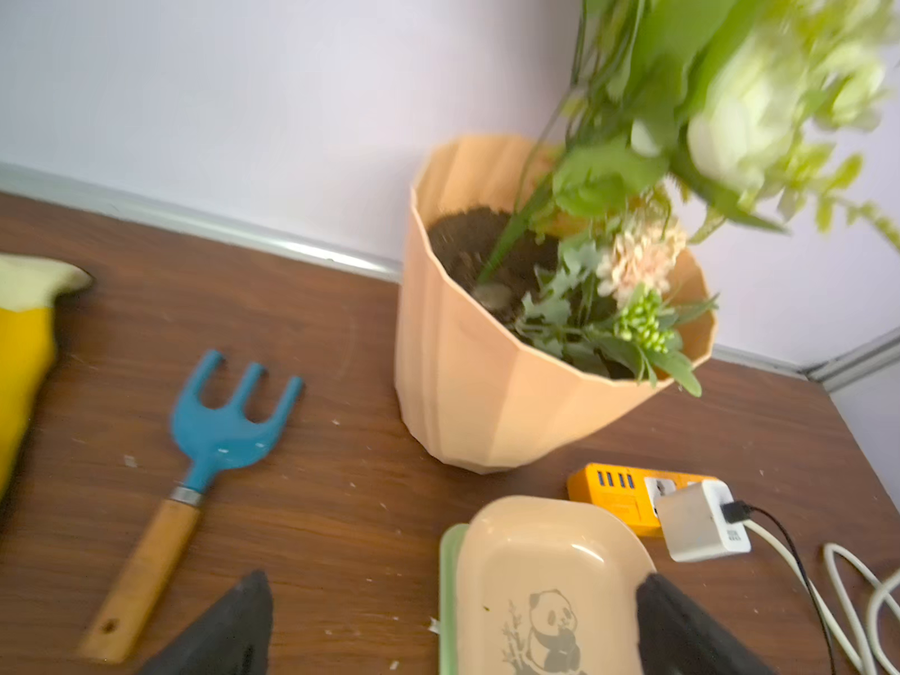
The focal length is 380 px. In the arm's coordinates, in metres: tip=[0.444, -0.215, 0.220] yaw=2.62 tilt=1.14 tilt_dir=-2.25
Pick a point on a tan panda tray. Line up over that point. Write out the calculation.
Tan panda tray: at (552, 566)
Spot straight below the gripper: (351, 636)
Gap right in the image ≈ 0.136 m
Gap up in the image ≈ 0.042 m
Image right, in the arm's axes = (cos(yaw), sin(yaw)) = (cos(2.62), sin(2.62)) = (-0.867, 0.498)
Image up, in the arm's axes = (-sin(yaw), cos(yaw)) = (-0.498, -0.867)
Move = gap right × image right + gap up × image up = 0.136 × (-0.867, 0.498) + 0.042 × (-0.498, -0.867) = (-0.139, 0.031) m
Goal = tip + move = (0.444, -0.215) + (-0.139, 0.031) = (0.305, -0.184) m
Length of the move = √((-0.139)² + 0.031²) = 0.142 m
Lined up before moving (within 0.02 m)? 0.142 ≥ 0.02, so no
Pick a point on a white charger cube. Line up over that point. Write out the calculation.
White charger cube: at (698, 532)
Spot straight below the gripper: (351, 636)
Gap right in the image ≈ 0.243 m
Gap up in the image ≈ 0.061 m
Image right, in the arm's axes = (cos(yaw), sin(yaw)) = (cos(2.62), sin(2.62)) = (-0.867, 0.498)
Image up, in the arm's axes = (-sin(yaw), cos(yaw)) = (-0.498, -0.867)
Move = gap right × image right + gap up × image up = 0.243 × (-0.867, 0.498) + 0.061 × (-0.498, -0.867) = (-0.241, 0.068) m
Goal = tip + move = (0.444, -0.215) + (-0.241, 0.068) = (0.203, -0.147) m
Length of the move = √((-0.241)² + 0.068²) = 0.250 m
Lined up before moving (within 0.02 m)? 0.250 ≥ 0.02, so no
